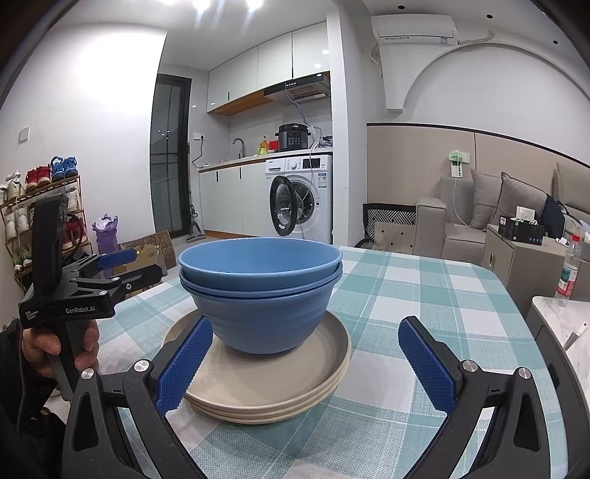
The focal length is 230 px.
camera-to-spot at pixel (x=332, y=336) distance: 24.0 cm
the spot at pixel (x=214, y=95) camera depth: 220.8 cm
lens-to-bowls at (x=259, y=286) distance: 15.3 cm
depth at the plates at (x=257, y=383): 18.0 cm
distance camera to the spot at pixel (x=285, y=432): 14.6 cm
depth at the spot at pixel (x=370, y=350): 24.5 cm
